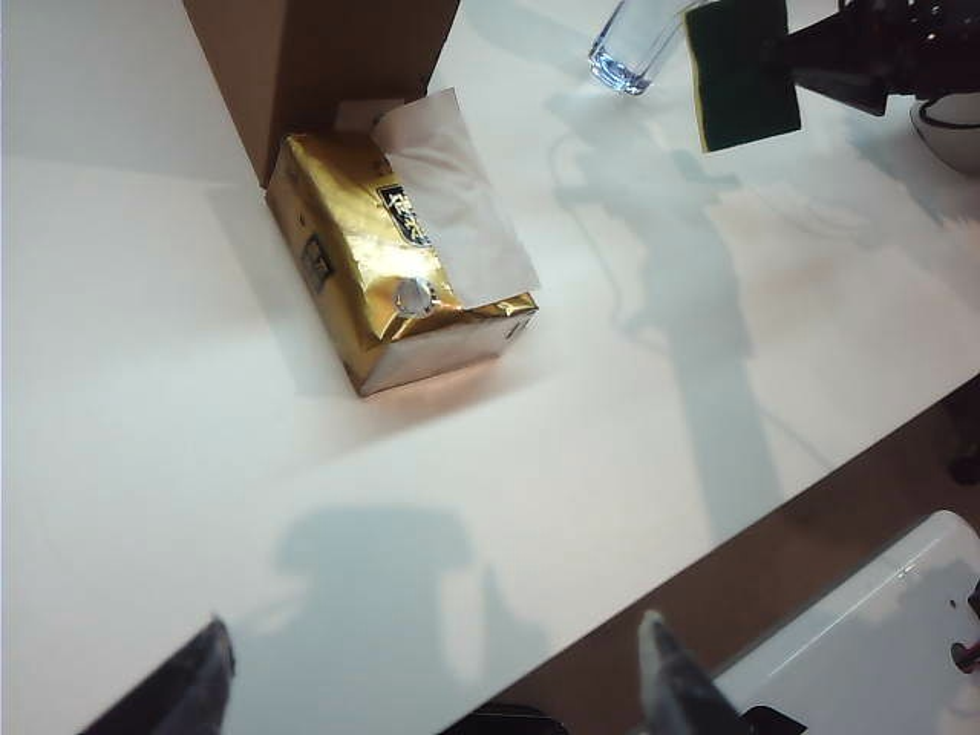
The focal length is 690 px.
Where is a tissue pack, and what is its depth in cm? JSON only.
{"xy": [400, 325], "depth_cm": 34.3}
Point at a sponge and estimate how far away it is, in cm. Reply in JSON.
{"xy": [743, 91], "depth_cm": 48.6}
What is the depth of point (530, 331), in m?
0.45
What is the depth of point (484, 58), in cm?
55.8
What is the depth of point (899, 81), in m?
0.46
